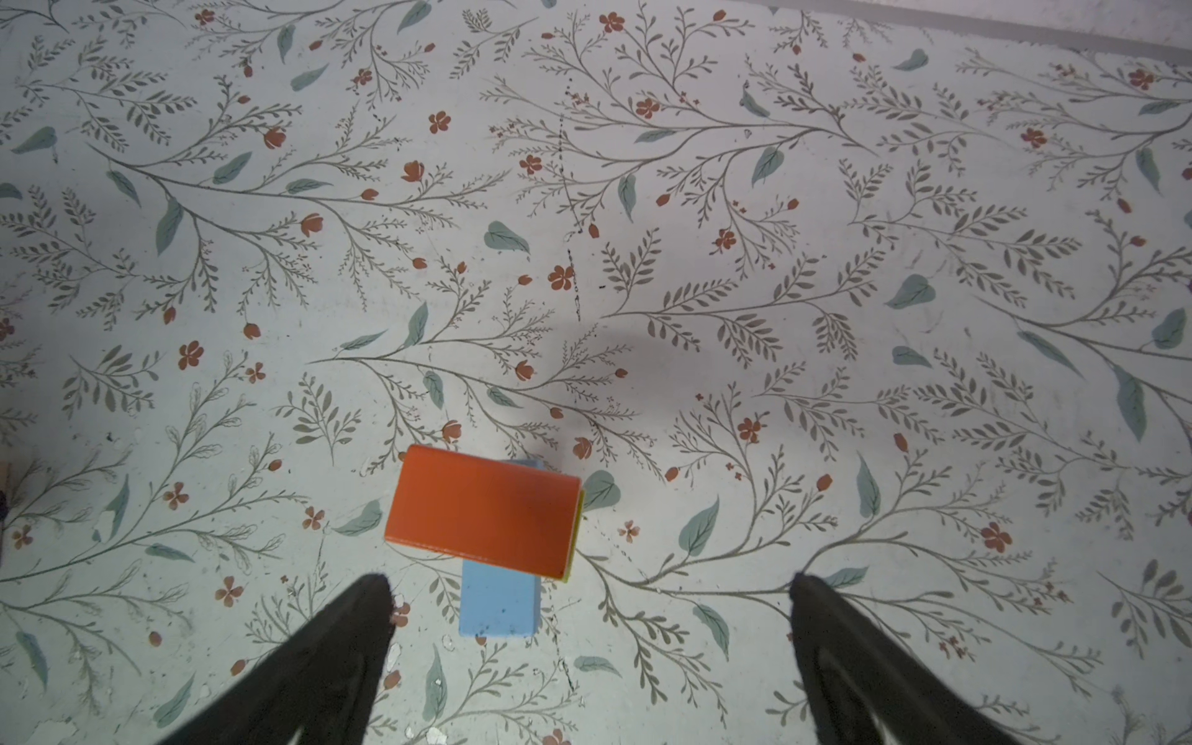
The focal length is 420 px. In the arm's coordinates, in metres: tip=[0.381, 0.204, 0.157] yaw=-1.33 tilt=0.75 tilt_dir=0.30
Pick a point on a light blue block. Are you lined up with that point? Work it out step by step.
Light blue block: at (499, 603)
Spot straight below the gripper: (601, 536)
Offset right in the image: about -0.037 m
Offset up in the image: about -0.016 m
Image right, in the arm's axes = (cos(yaw), sin(yaw)) = (cos(-1.33), sin(-1.33)) = (0.238, -0.971)
Image up, in the arm's axes = (-sin(yaw), cos(yaw)) = (0.971, 0.238)
Move = offset right * image right + offset up * image up = -0.037 * (0.238, -0.971) + (-0.016) * (0.971, 0.238) = (-0.024, 0.032) m
New position = tip + move = (0.381, 0.204) + (-0.024, 0.032) = (0.357, 0.236) m
Length of the move = sqrt((-0.024)^2 + 0.032^2) = 0.040 m
Lined up (within 0.02 m)? 0.040 >= 0.02, so no
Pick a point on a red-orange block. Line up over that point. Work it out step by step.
Red-orange block: at (483, 510)
Spot straight below the gripper: (601, 536)
Offset right in the image: about -0.035 m
Offset up in the image: about 0.016 m
Image right, in the arm's axes = (cos(yaw), sin(yaw)) = (cos(-1.33), sin(-1.33)) = (0.238, -0.971)
Image up, in the arm's axes = (-sin(yaw), cos(yaw)) = (0.971, 0.238)
Move = offset right * image right + offset up * image up = -0.035 * (0.238, -0.971) + 0.016 * (0.971, 0.238) = (0.007, 0.038) m
New position = tip + move = (0.381, 0.204) + (0.007, 0.038) = (0.388, 0.242) m
Length of the move = sqrt(0.007^2 + 0.038^2) = 0.039 m
Lined up before moving (within 0.02 m)? 0.039 >= 0.02, so no
